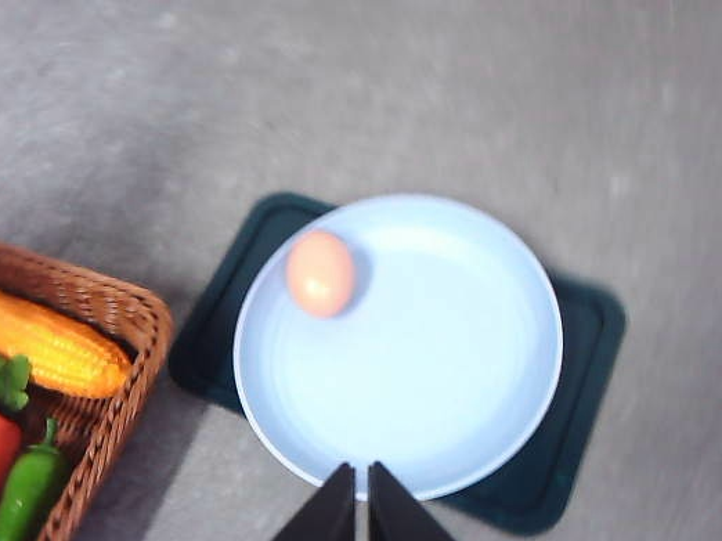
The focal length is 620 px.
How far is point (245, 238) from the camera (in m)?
0.447
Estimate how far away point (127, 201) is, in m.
0.487
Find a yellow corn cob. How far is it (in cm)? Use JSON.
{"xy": [36, 341], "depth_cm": 38.2}
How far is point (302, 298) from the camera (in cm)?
39.1
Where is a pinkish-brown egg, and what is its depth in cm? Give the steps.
Position in the image: (321, 273)
Opposite edges: (320, 231), (320, 317)
Size in pixels = 317 - 231 = 86 px
Actual size ≈ 5.4 cm
Distance = focal length × actual size / size in pixels = 620 × 5.4 / 86 = 38.9 cm
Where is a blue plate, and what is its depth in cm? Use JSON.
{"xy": [437, 367], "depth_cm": 39.0}
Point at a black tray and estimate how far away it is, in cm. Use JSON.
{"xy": [582, 401], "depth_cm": 36.9}
